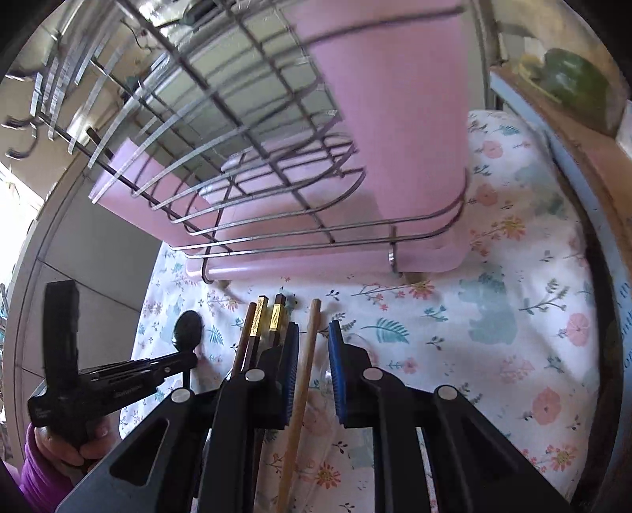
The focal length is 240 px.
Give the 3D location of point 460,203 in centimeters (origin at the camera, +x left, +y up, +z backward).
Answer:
(-8.5, 3.8, -12.0)

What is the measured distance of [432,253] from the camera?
13.3 centimetres

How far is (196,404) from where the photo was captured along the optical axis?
0.206 ft

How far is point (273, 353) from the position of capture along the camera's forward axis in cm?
9.3

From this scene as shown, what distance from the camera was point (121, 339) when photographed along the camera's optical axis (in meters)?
0.656

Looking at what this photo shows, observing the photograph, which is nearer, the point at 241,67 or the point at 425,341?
the point at 425,341

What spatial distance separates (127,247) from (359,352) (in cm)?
98.5

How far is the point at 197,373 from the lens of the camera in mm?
211

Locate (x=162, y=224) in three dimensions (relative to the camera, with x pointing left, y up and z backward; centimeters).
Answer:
(13.4, 3.9, -18.2)

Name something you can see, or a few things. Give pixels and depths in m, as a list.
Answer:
- dark chopsticks [258, 324]: 0.193 m
- pink utensil cup [395, 118]: 0.069 m

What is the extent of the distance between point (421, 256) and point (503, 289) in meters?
0.070

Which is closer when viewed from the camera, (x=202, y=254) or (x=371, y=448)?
(x=371, y=448)

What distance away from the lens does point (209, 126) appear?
2.692 feet

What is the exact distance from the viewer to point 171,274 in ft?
0.980

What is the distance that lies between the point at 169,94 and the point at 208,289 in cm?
93.4

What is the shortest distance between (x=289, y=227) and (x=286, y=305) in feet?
0.208

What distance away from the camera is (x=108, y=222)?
0.656 meters

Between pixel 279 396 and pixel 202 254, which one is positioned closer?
pixel 279 396
